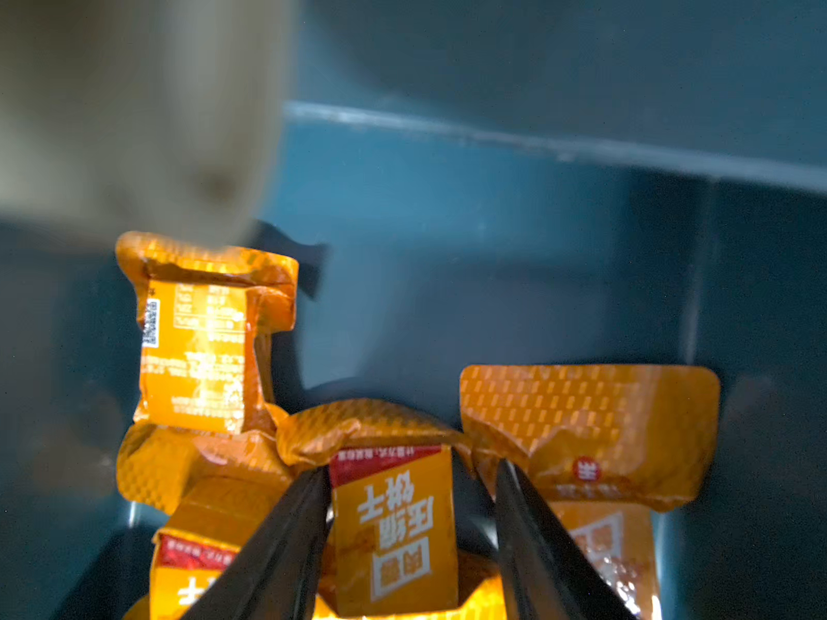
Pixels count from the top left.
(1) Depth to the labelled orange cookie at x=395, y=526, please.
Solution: 3.6 inches
